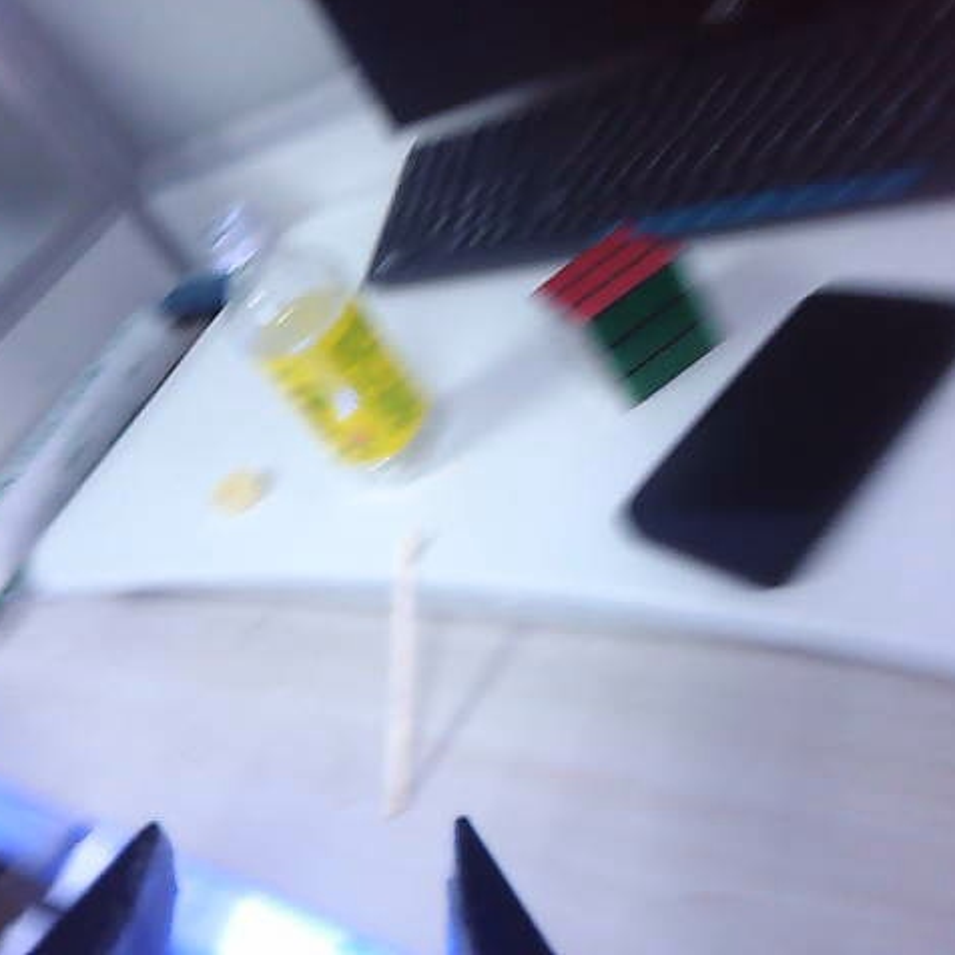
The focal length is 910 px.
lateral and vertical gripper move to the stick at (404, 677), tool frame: 0.2 in to the right / 10.9 in down
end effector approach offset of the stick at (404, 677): 12.0 in
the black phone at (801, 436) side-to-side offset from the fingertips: 6.6 in to the right
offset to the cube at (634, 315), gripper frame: 4.5 in to the right / 3.3 in down / 13.8 in forward
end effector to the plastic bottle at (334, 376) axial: 14.4 in
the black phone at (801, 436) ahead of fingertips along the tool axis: 10.6 in
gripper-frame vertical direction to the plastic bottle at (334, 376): down
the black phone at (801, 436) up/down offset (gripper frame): 4.0 in down
